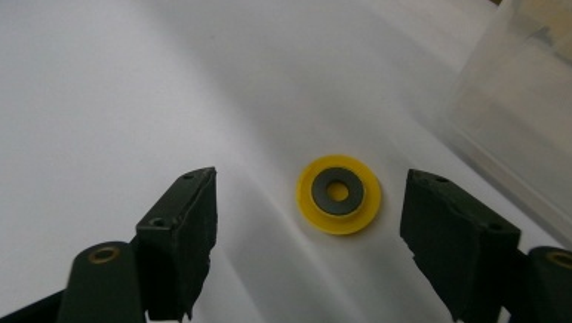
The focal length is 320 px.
Question: Depth of the spot at (200, 54) from the viewer, in m? Answer in a sentence.
Answer: That's 0.154 metres.

Question: From where this photo was taken, how far away is the disc at (338, 193), in m? Tell me briefly.
Answer: Around 0.117 metres.

Question: Depth of the spot at (566, 295) from the viewer, in m? Tell me briefly.
Answer: Around 0.051 metres.

Question: Is the spot at (294, 107) or is the spot at (171, 211) the farther one from the camera? Answer in a sentence.
Answer: The spot at (294, 107) is more distant.

Question: Along the viewing direction, how far away is the spot at (307, 245), in m? Answer in a sentence.
Answer: The spot at (307, 245) sits about 0.112 metres away.

Question: How far into the scene is the spot at (289, 196), counting from the camera, in m? Tell me briefly.
Answer: 0.120 metres.

